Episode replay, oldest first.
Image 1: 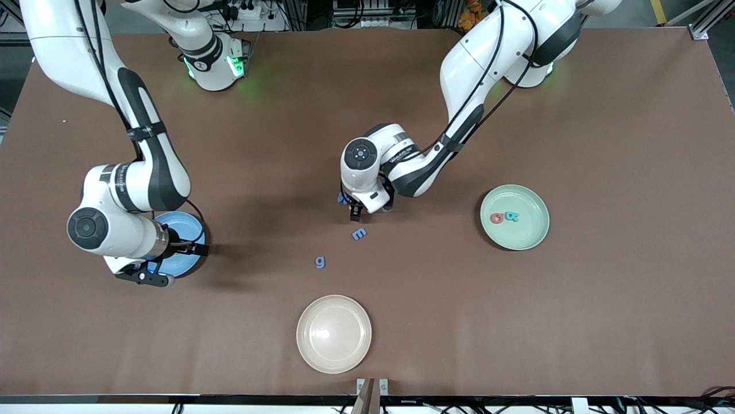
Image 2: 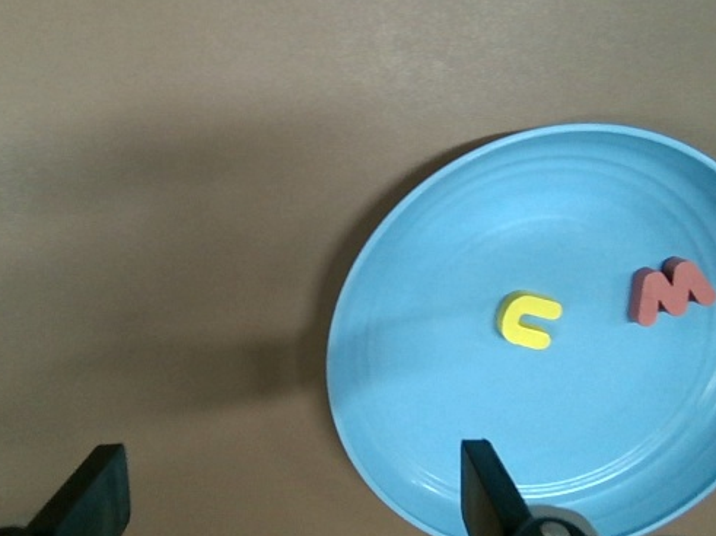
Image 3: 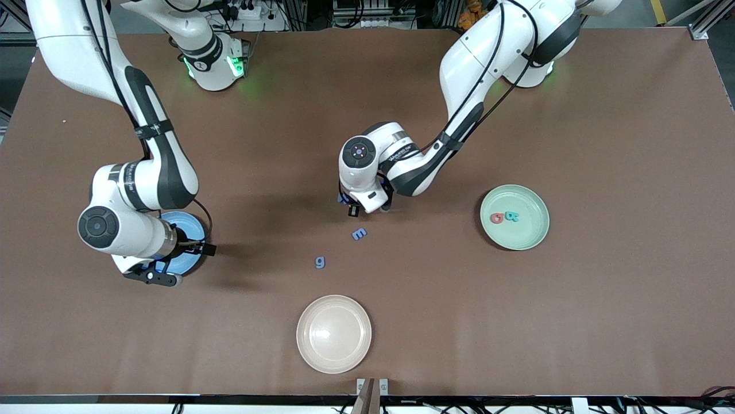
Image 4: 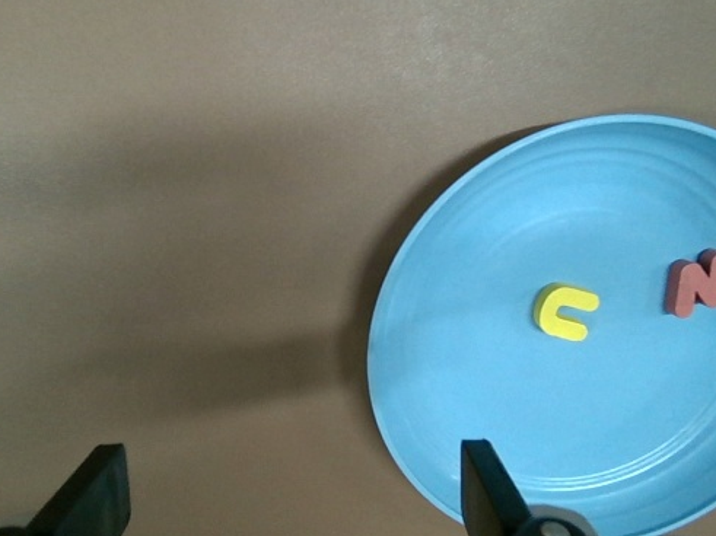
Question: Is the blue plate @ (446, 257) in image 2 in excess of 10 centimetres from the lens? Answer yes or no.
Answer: yes

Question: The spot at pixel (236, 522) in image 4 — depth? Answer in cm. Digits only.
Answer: 27.8

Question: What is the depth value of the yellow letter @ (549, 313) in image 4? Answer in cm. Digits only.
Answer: 24.8

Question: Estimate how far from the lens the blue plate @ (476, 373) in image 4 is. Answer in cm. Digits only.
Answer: 26.0

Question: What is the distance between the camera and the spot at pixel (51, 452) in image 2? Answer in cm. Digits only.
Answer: 26.1

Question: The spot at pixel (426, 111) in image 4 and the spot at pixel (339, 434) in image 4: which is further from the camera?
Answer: spot at pixel (339, 434) in image 4

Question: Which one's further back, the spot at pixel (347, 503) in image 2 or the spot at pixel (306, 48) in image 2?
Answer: spot at pixel (347, 503) in image 2

